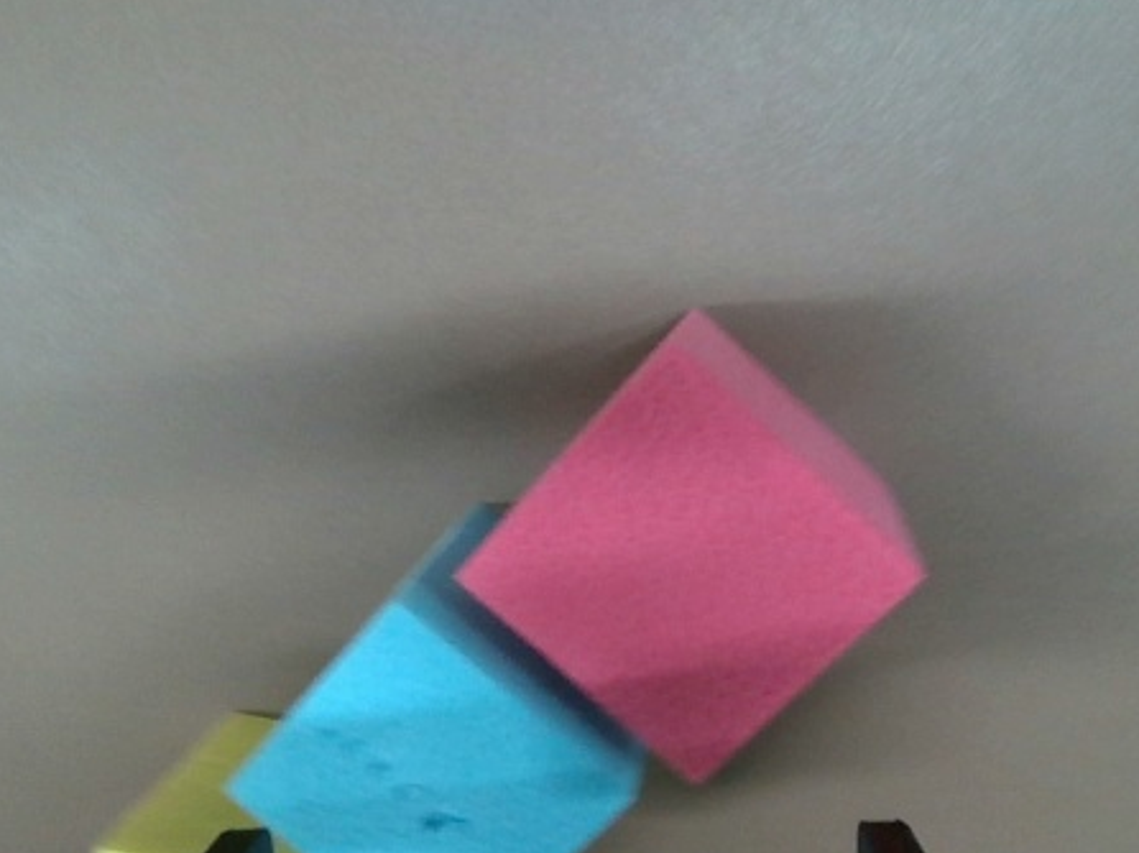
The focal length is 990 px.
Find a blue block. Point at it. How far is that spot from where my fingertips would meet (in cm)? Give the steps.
Where the fingertips would meet: pixel (569, 836), depth: about 16.4 cm
Blue block: pixel (443, 772), depth: about 18.8 cm
Forward = object depth - fingertip depth = 18.8 - 16.4 = 2.4 cm
Right of the fingertips: about -2.6 cm
Down from the fingertips: about -0.3 cm
Straight-line distance = sqrt(forward^2 + right^2 + down^2) = sqrt(2.4^2 + (-2.6)^2 + (-0.3)^2) = 3.6 cm
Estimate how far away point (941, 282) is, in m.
0.21
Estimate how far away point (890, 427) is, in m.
0.22
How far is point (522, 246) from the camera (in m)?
0.22
